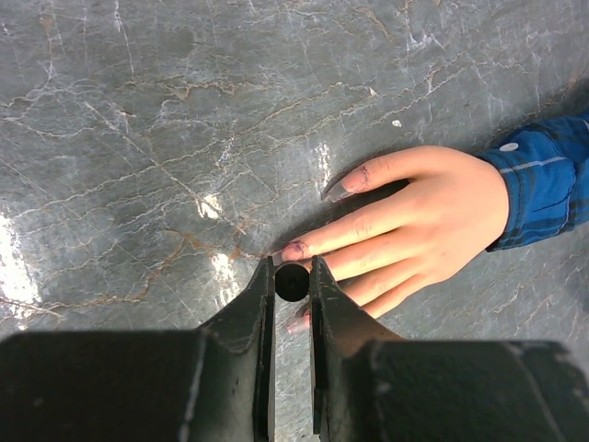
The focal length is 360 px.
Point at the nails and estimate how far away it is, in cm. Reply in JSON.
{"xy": [294, 250], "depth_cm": 19.5}
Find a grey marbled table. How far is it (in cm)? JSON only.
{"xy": [138, 138], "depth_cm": 16.0}
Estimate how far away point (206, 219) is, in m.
0.180
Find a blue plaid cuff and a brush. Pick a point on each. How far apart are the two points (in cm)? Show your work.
Blue plaid cuff: at (543, 180), depth ≈ 23.6 cm
Brush: at (294, 283), depth ≈ 16.1 cm
Gap across the image ≈ 17.3 cm
Depth gap = 23.6 - 16.1 = 7.5 cm
Distance = √(gap across the image² + depth gap²) = √(17.3² + 7.5²) = 18.9 cm
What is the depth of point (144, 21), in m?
0.155
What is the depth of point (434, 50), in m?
0.242
